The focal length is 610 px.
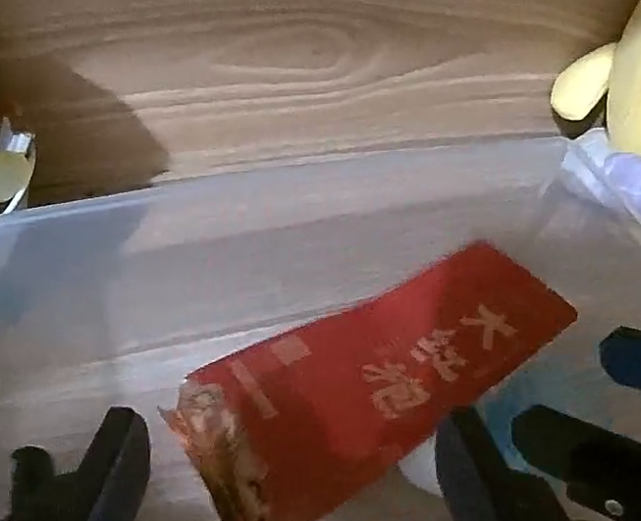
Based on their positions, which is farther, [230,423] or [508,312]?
[508,312]

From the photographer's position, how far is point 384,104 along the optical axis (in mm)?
307

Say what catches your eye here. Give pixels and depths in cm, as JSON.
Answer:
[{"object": "red tea packet", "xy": [374, 390], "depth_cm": 18.4}]

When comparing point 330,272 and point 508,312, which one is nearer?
point 508,312

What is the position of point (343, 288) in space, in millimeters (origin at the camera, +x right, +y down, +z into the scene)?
(9, 11, 234)

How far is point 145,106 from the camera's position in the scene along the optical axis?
265 millimetres

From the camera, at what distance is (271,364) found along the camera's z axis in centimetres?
18.6

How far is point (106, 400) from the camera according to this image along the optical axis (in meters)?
0.203

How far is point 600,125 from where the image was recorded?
32.9 centimetres

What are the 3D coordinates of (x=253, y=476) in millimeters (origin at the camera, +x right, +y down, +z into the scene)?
(-18, 60, 161)

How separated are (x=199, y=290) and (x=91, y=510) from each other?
0.129 meters

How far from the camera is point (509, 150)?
21.2cm

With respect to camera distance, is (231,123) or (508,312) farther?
(231,123)

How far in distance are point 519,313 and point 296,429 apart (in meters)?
0.087

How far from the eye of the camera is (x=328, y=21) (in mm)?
264

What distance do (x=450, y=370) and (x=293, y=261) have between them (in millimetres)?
66

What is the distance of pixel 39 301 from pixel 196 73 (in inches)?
5.19

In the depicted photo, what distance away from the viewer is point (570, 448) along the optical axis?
132 millimetres
